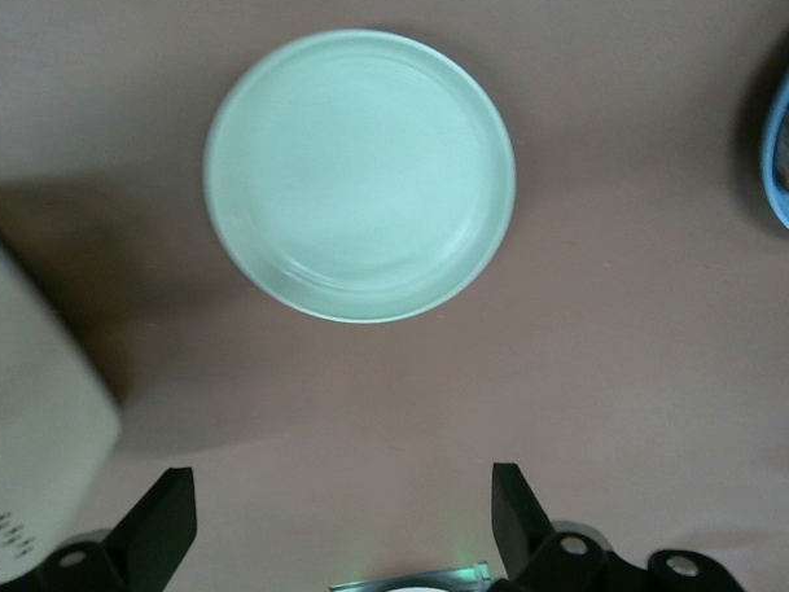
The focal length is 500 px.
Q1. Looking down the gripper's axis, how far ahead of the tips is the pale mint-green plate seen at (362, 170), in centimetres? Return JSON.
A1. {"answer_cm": 18.6}

